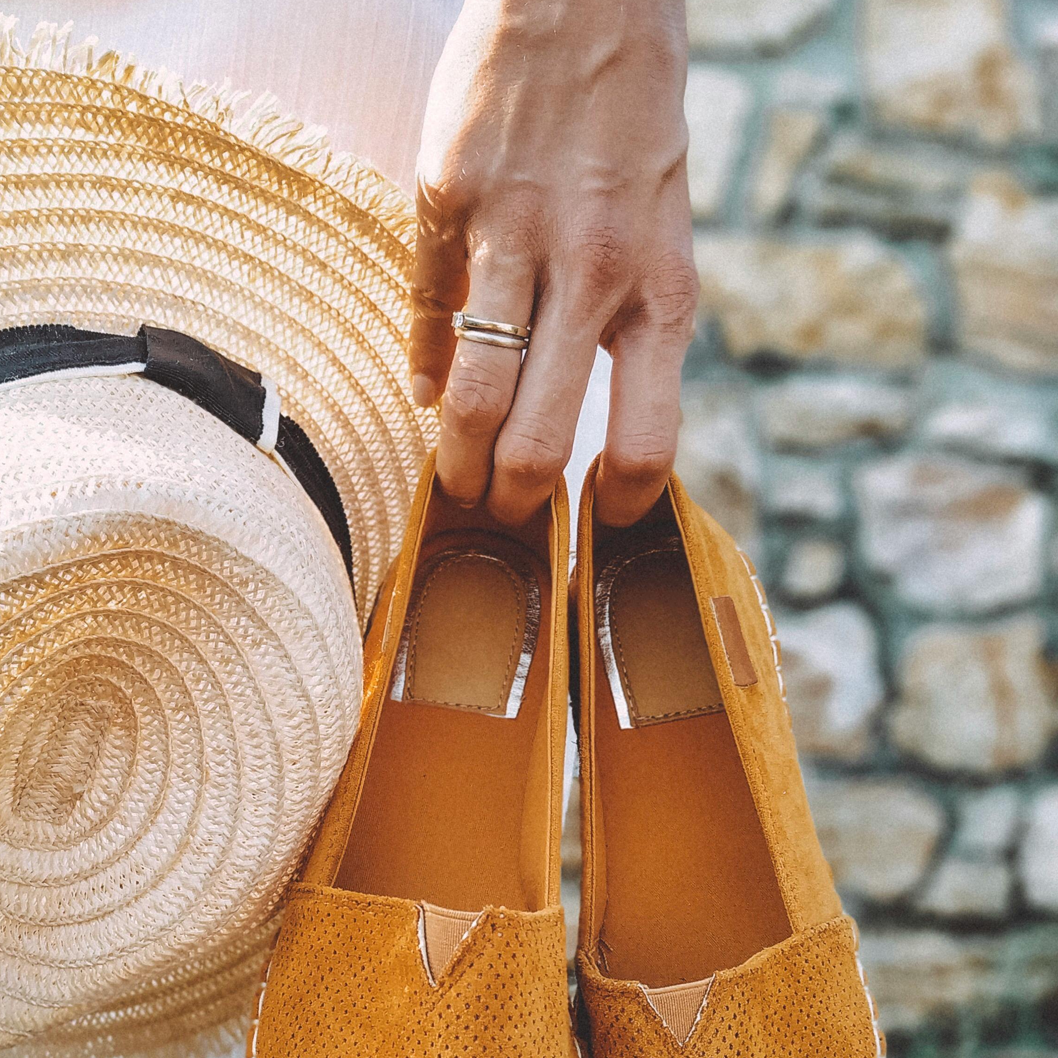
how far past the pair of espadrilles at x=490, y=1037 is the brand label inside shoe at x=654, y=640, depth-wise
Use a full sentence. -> Seen from the camera, the brand label inside shoe at x=654, y=640 lies further off than the pair of espadrilles at x=490, y=1037 by about 9.8 cm.
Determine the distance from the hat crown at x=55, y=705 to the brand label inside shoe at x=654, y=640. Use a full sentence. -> The real-world distance between the hat crown at x=55, y=705 and the brand label inside shoe at x=654, y=640 is approximately 18.2 cm.
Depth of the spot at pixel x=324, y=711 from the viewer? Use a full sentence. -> Looking through the camera, the spot at pixel x=324, y=711 is about 44.9 cm away.
